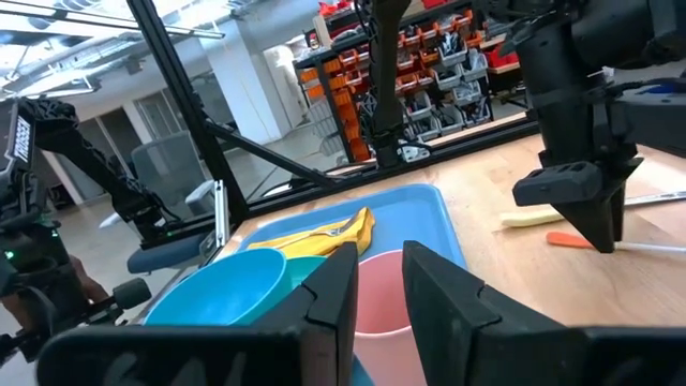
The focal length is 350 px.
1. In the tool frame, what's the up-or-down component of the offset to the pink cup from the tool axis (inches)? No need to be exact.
down 4
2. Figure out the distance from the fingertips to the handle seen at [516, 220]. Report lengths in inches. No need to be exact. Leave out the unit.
14
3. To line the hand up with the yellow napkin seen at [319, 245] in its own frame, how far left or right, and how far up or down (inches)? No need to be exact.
left 2, then down 7
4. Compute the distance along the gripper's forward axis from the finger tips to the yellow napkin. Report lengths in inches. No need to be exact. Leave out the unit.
13
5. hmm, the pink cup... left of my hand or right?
right
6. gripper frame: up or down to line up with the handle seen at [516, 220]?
down
